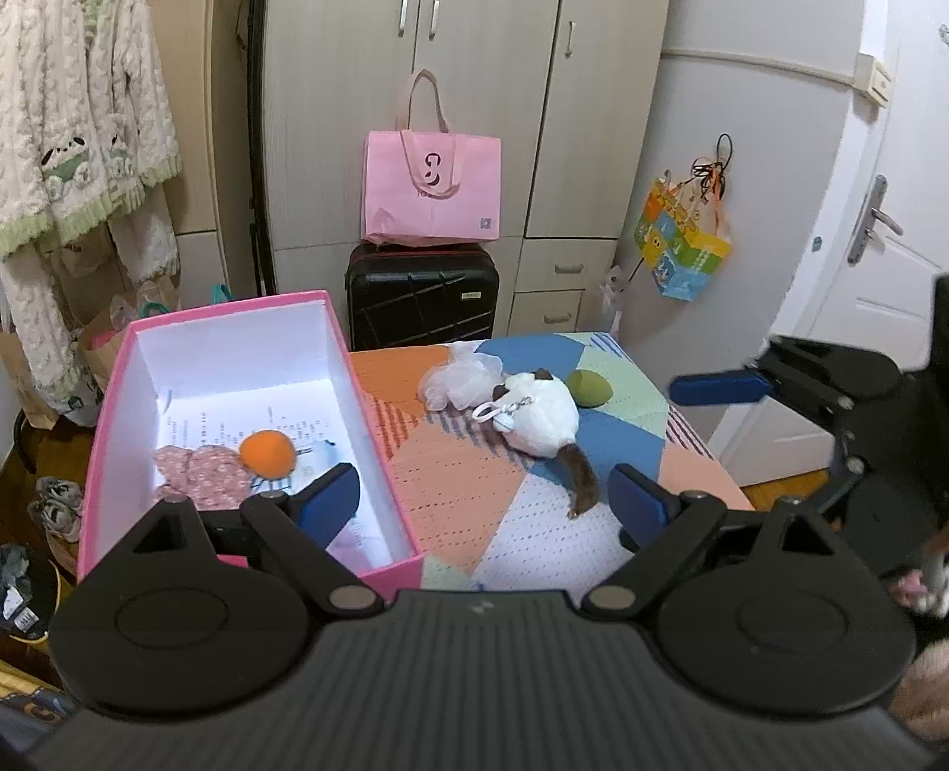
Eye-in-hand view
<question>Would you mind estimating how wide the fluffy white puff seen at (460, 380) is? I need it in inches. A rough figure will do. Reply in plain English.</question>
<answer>For the fluffy white puff seen at (460, 380), the width is 2 inches.</answer>
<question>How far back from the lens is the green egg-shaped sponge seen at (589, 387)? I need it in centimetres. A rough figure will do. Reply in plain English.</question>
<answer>From the viewpoint of this photo, the green egg-shaped sponge seen at (589, 387) is 46 centimetres away.</answer>
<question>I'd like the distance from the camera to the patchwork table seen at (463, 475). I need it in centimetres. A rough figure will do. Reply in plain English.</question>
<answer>The patchwork table seen at (463, 475) sits 39 centimetres from the camera.</answer>
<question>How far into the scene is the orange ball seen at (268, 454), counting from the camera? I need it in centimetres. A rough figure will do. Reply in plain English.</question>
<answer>The camera is separated from the orange ball seen at (268, 454) by 32 centimetres.</answer>
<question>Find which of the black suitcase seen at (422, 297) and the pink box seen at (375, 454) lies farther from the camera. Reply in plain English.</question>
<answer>When the black suitcase seen at (422, 297) and the pink box seen at (375, 454) are compared by camera distance, the farther is the black suitcase.</answer>
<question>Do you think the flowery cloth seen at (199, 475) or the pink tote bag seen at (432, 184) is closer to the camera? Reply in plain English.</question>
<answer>Of the flowery cloth seen at (199, 475) and the pink tote bag seen at (432, 184), nearest the camera position is the flowery cloth.</answer>
